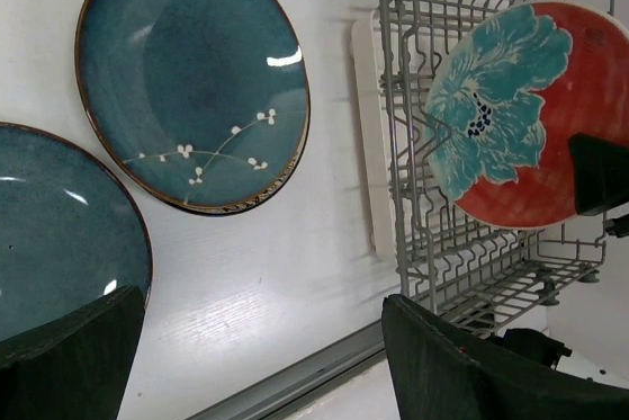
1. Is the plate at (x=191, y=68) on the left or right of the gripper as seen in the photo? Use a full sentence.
With respect to the fingers, the plate at (x=191, y=68) is located on the left.
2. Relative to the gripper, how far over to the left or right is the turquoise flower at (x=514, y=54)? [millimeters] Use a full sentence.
The arm's lateral step to align the jaws with the turquoise flower at (x=514, y=54) is 239 mm to the right.
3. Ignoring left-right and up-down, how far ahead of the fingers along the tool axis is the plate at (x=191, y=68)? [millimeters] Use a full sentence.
The forward offset of the plate at (x=191, y=68) from the gripper's fingertips along the approach axis is 281 mm.
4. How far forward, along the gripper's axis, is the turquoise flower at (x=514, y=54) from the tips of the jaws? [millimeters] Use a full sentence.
The along-axis distance from the fingertips to the turquoise flower at (x=514, y=54) works out to 346 mm.
